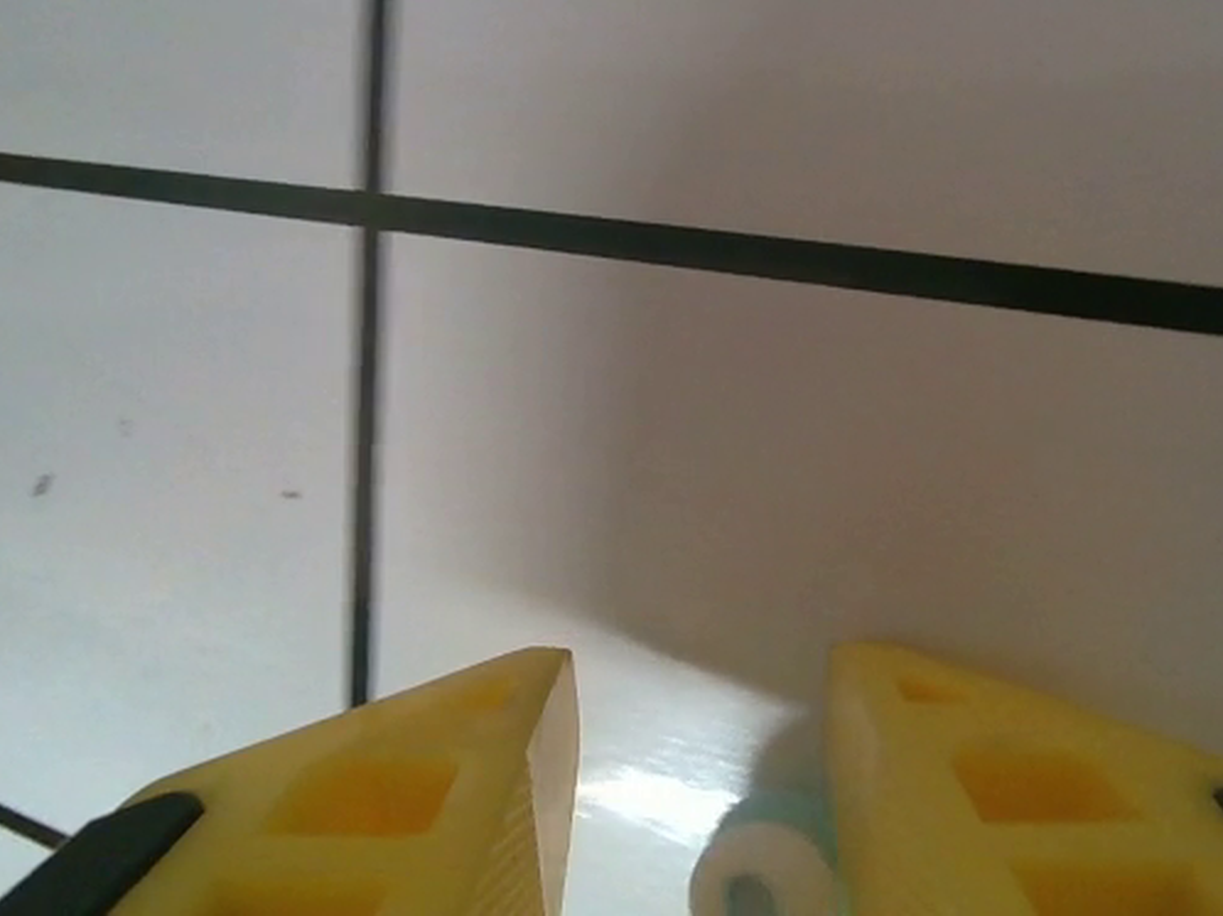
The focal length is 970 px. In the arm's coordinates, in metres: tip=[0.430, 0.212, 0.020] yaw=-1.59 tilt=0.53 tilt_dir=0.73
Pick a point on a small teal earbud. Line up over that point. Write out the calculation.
Small teal earbud: at (760, 877)
Going straight down, the gripper lands at: (726, 665)
Gap right in the picture ≈ 0.003 m
Gap up in the picture ≈ -0.022 m
Picture right, in the arm's axes = (cos(yaw), sin(yaw)) = (cos(-1.59), sin(-1.59)) = (-0.019, -1.000)
Picture up, in the arm's axes = (-sin(yaw), cos(yaw)) = (1.000, -0.019)
Move = gap right × picture right + gap up × picture up = 0.003 × (-0.019, -1.000) + (-0.022) × (1.000, -0.019) = (-0.022, -0.003) m
Target = tip + move = (0.430, 0.212) + (-0.022, -0.003) = (0.408, 0.209) m
Length of the move = √((-0.022)² + (-0.003)²) = 0.022 m
Already lined up (within 0.02 m)? 0.022 ≥ 0.02, so no
